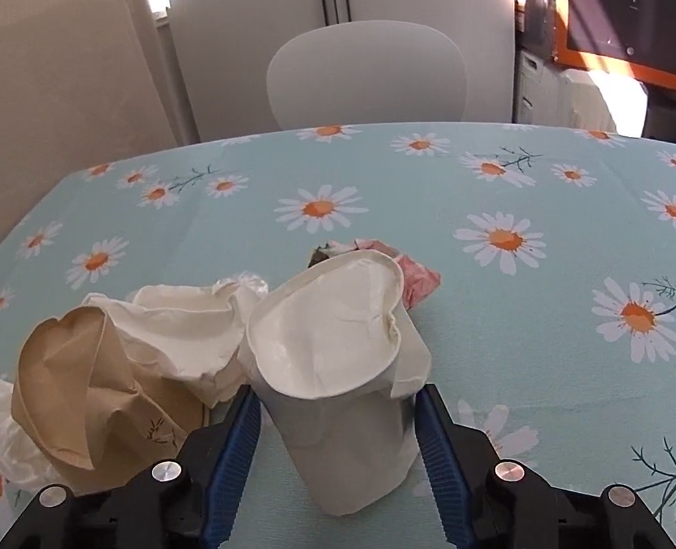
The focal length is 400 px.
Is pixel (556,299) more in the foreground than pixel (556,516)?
No.

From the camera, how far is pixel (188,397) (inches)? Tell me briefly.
5.9 inches.

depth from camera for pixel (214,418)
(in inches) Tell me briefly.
6.5 inches from the camera.

